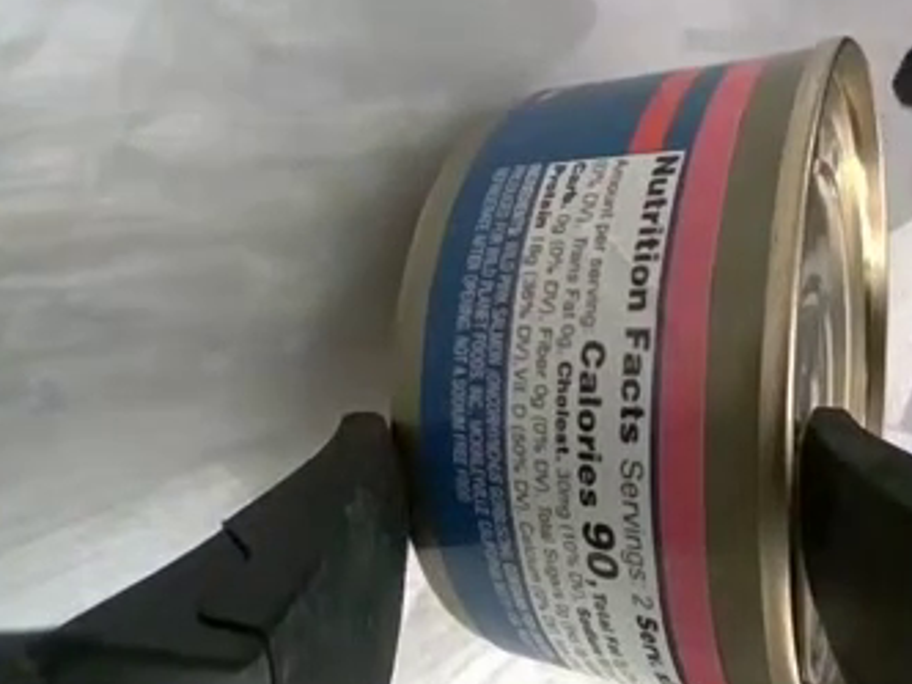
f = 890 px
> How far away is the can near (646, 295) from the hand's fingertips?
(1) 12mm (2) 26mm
(2) 26mm
